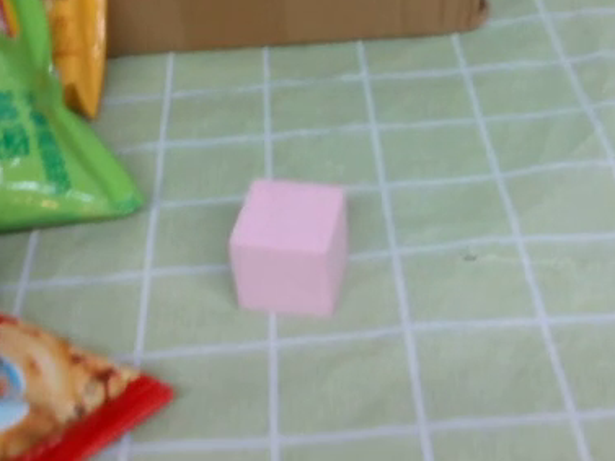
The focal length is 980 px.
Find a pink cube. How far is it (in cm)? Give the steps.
Location: (289, 243)
Edges: (281, 311), (294, 183)
Size in the image = √((294 − 281)² + (311 − 183)²) = 129 px
True size ≈ 4.8 cm
Depth = focal length × true size / size in the image = 980 × 4.8 / 129 = 36.5 cm
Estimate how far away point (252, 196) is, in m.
0.375
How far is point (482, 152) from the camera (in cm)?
44.6
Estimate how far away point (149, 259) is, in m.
0.400
